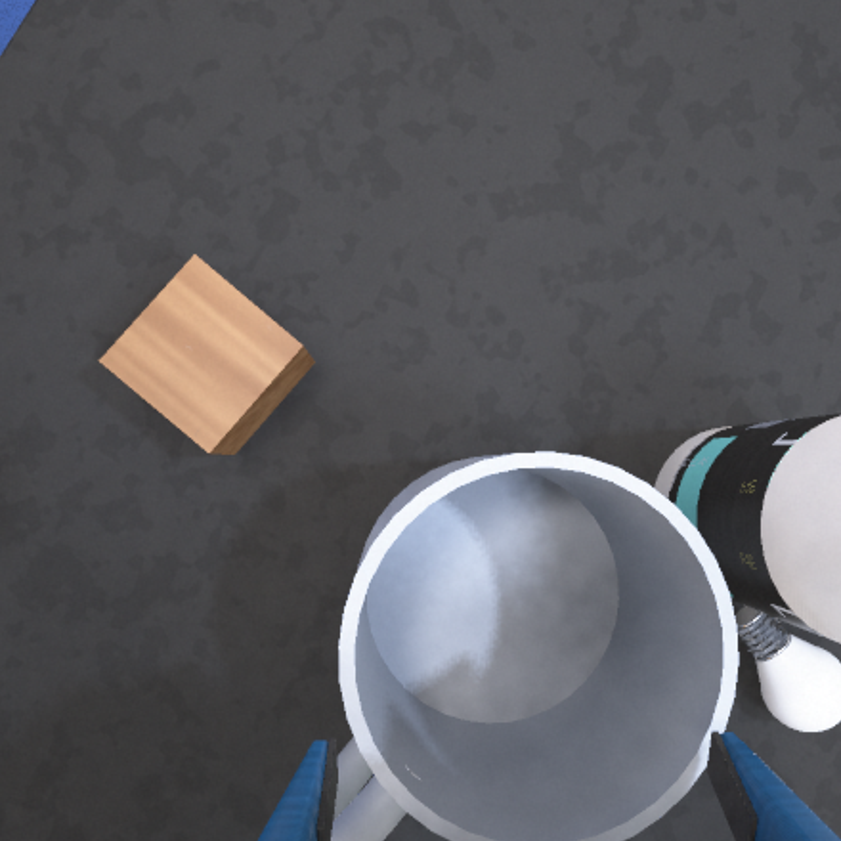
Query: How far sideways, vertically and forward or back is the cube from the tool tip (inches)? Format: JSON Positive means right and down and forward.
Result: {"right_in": -2.8, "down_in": -2.1, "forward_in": 3.1}
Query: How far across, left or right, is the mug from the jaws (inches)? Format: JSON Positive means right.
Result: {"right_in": 0.4}
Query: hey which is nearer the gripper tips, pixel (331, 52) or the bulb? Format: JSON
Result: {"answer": "bulb"}
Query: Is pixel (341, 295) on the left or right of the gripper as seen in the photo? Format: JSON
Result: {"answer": "left"}
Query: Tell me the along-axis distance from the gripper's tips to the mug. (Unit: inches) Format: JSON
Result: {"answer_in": 3.1}
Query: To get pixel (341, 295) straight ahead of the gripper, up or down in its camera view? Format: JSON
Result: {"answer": "up"}
